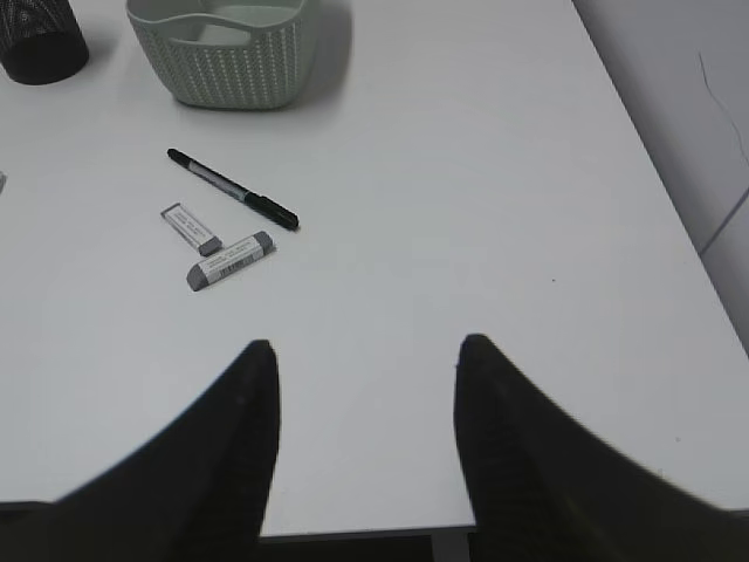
wrist-cam vertical offset from the gripper's centerline to the basket at (224, 53) (metres) = up: 0.032
the basket at (224, 53) L-R distance from jaws (metres) = left: 0.111
forward distance from fingertips along the gripper's axis to the pen at (232, 189) (metres) = 0.341
gripper lateral delta to the pen at (232, 189) (metres) = left: 0.104
